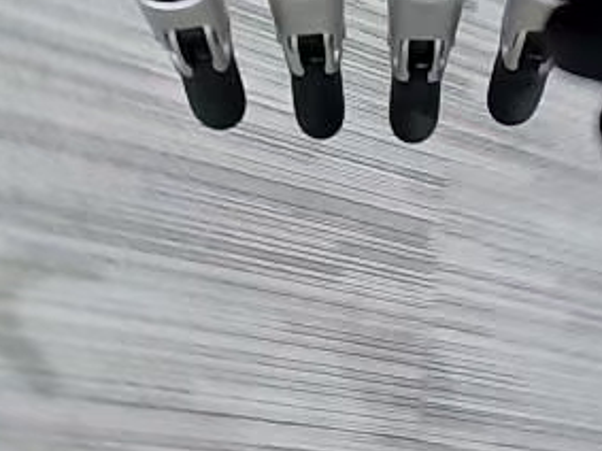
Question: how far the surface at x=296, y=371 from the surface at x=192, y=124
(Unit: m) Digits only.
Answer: 0.252

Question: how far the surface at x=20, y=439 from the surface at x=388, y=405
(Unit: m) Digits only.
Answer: 0.311

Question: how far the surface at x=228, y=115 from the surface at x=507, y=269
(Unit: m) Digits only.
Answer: 0.583

